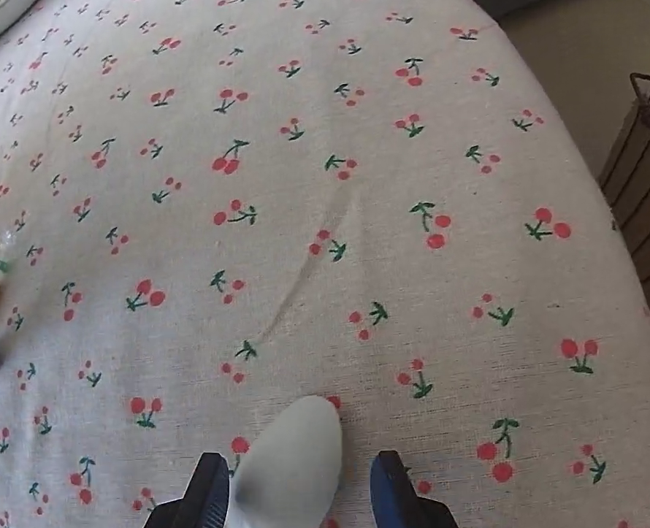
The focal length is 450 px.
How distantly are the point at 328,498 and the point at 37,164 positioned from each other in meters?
0.226

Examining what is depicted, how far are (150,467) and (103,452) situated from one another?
23mm

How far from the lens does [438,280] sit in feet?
0.469

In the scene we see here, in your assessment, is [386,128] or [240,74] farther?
[240,74]

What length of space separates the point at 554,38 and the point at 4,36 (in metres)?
0.680

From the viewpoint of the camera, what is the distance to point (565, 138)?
0.511ft

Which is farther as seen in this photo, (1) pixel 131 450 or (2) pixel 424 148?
(2) pixel 424 148

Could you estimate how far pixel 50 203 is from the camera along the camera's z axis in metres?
0.197

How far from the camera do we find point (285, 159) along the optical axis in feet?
0.572

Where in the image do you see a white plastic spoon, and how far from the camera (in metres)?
(291,480), 0.120 metres

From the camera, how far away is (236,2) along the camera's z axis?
0.226 metres

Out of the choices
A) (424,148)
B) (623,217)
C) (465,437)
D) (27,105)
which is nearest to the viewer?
(465,437)

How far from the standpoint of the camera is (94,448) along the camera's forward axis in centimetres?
14.4

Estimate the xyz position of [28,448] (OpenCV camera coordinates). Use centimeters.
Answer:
(-12.7, 7.3, 14.9)

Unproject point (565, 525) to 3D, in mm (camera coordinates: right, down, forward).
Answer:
(74, 74, 104)

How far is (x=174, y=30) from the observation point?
0.228 meters

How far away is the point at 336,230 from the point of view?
158 mm

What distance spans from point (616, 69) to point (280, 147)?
2.048 ft
